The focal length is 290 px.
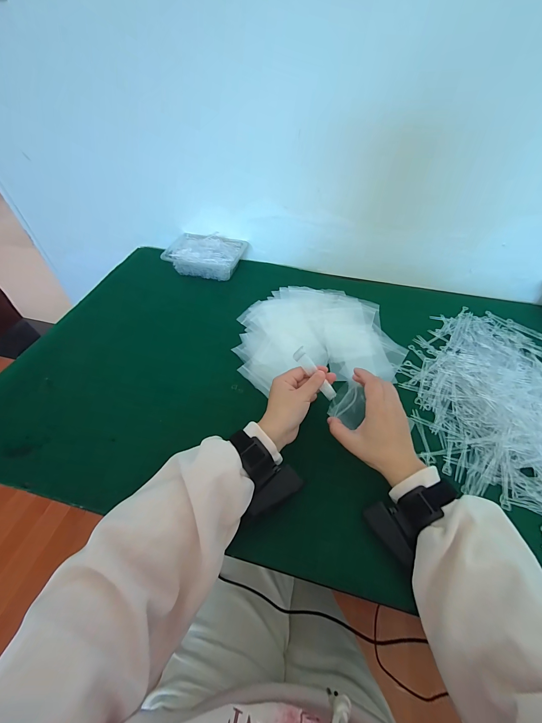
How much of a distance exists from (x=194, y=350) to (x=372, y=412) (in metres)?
0.574

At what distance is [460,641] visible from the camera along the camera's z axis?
26.9cm

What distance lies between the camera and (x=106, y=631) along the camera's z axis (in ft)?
0.766

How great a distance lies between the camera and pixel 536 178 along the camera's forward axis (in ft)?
2.163

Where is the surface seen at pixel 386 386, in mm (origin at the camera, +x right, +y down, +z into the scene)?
(148, 32, 372)

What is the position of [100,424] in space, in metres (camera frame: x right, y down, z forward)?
(-0.387, 0.143, 0.659)

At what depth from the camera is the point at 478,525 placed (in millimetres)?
290

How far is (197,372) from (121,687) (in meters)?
0.652

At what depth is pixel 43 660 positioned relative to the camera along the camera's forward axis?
0.216m

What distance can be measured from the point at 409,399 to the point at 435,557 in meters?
0.237

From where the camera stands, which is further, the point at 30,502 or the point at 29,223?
the point at 30,502

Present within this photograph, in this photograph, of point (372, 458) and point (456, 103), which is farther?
point (456, 103)

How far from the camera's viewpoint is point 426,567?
0.299 m

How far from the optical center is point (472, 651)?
262 millimetres

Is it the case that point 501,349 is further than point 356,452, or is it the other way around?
point 501,349

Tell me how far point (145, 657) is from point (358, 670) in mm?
335

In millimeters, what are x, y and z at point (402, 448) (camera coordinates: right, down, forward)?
(159, 105, 349)

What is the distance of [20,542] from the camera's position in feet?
3.287

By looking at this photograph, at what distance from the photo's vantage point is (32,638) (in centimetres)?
23.1

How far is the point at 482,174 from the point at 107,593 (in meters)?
1.025

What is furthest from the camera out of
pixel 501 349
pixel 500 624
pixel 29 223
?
pixel 29 223

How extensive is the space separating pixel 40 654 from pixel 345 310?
58.6cm

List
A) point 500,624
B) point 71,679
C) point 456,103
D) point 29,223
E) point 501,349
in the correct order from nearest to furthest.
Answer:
point 71,679
point 500,624
point 501,349
point 456,103
point 29,223
